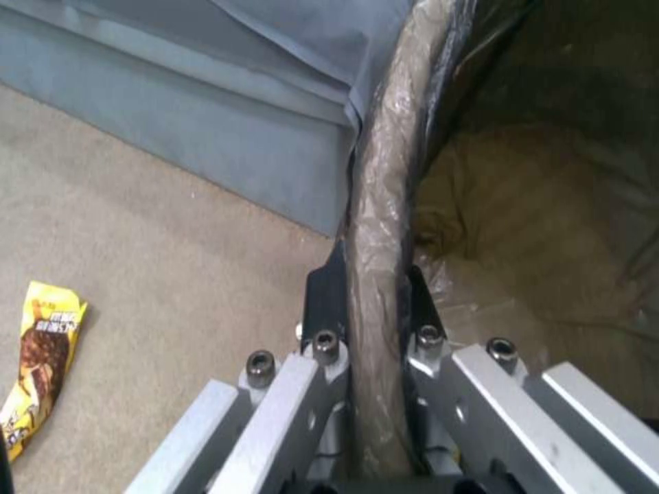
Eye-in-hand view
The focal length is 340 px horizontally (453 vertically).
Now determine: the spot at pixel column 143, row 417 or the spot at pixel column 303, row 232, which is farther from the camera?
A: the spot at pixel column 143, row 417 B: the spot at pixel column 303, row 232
B: the spot at pixel column 303, row 232

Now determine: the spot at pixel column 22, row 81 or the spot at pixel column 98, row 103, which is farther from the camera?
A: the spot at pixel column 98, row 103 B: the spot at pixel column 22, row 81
B: the spot at pixel column 22, row 81

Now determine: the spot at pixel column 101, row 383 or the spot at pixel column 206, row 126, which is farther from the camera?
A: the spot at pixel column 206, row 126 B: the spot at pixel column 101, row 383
A: the spot at pixel column 206, row 126

